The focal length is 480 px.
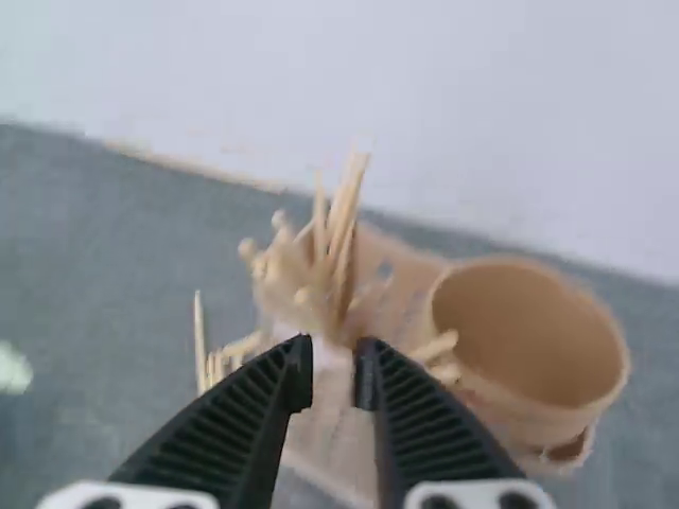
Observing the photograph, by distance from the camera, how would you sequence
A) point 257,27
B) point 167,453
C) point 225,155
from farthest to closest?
point 225,155, point 257,27, point 167,453

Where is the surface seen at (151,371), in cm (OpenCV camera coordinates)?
(-13.5, 8.0, 32.8)

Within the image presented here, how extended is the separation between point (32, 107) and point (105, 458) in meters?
0.381

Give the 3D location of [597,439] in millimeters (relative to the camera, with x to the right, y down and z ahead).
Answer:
(180, 134, 348)

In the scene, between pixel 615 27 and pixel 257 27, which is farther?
pixel 257 27

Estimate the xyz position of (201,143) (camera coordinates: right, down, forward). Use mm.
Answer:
(-155, -117, 502)

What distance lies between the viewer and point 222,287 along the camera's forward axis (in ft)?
1.250

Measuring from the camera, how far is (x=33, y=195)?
41.3 centimetres

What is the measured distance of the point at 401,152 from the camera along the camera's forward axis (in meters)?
0.469

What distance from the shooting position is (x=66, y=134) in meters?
0.470

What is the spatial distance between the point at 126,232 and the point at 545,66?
371 mm

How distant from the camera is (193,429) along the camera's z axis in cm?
8.8

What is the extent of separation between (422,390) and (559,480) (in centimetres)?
28.5

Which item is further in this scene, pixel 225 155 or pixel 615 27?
pixel 225 155

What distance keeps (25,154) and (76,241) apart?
128 millimetres

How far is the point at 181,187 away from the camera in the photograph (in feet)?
1.471

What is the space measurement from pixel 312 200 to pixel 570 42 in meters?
0.253

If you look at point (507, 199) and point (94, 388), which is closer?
point (94, 388)

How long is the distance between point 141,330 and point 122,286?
0.142 feet

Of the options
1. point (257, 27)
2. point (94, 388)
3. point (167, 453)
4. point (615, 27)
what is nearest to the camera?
point (167, 453)

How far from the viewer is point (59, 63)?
1.505 feet

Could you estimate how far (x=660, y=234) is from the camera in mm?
485

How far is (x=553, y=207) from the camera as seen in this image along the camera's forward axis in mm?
483
